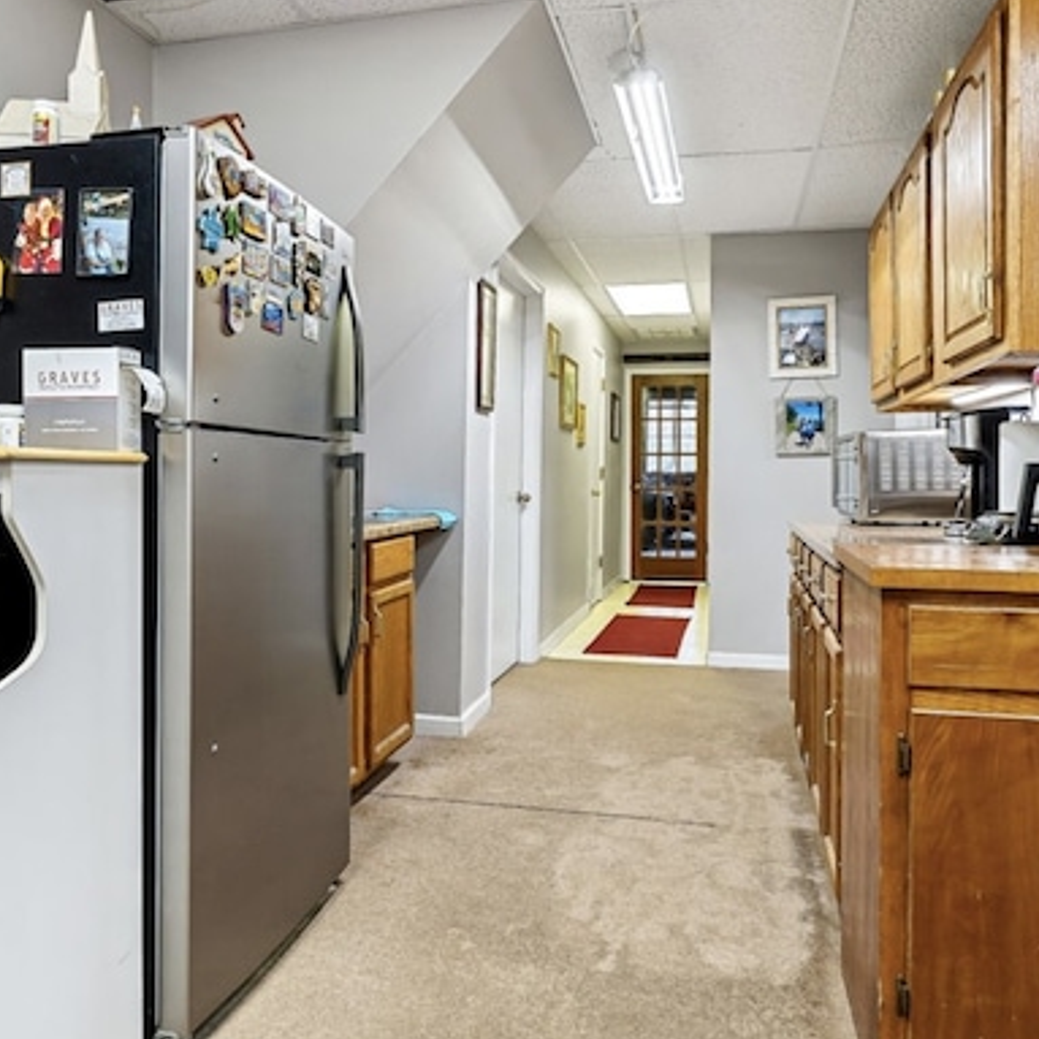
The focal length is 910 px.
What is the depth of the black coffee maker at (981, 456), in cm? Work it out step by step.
Endpoints: (976, 409), (989, 513)
Physical size ≈ 30.5 cm
Size in the image = √((989 − 976)² + (513 − 409)²) = 105 px
Distance = focal length × physical size ÷ size in the image = 910 × 30.5 ÷ 105 = 264.3 cm
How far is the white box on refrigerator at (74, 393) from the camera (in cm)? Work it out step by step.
Endpoints: (22, 399), (141, 399)
Physical size ≈ 20.3 cm
Size in the image = 141 − 22 = 119 px
Distance = focal length × physical size ÷ size in the image = 910 × 20.3 ÷ 119 = 155.2 cm
